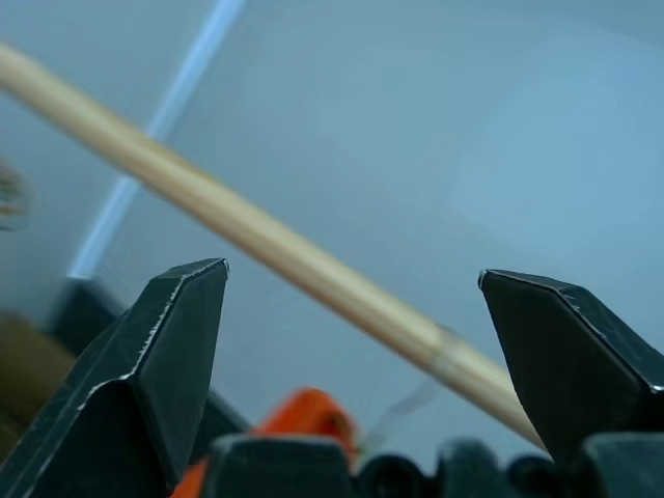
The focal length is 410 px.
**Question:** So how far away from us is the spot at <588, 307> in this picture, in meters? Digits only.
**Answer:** 0.071

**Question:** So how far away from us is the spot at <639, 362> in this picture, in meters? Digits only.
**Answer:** 0.061

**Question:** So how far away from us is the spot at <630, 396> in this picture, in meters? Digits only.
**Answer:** 0.060

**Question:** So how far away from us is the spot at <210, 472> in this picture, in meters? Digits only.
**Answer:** 0.047

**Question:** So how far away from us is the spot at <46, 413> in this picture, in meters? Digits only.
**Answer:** 0.055

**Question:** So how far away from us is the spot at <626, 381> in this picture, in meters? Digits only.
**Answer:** 0.060

